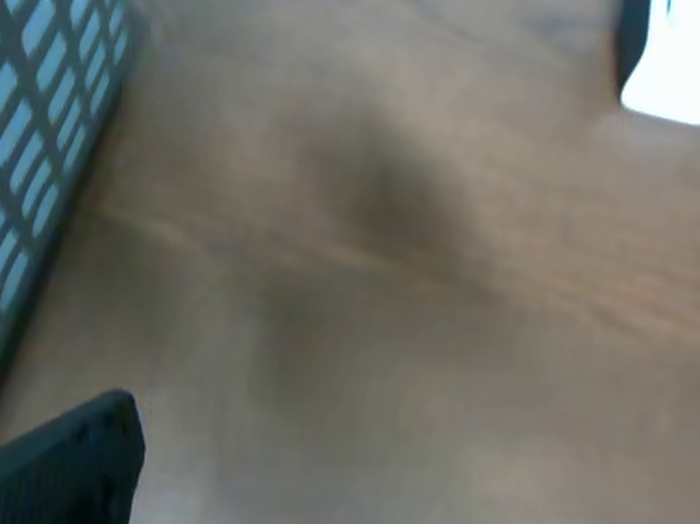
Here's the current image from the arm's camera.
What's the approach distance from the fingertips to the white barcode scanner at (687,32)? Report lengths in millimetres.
382 millimetres
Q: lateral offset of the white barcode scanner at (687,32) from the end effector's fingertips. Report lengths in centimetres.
19.3 centimetres to the right
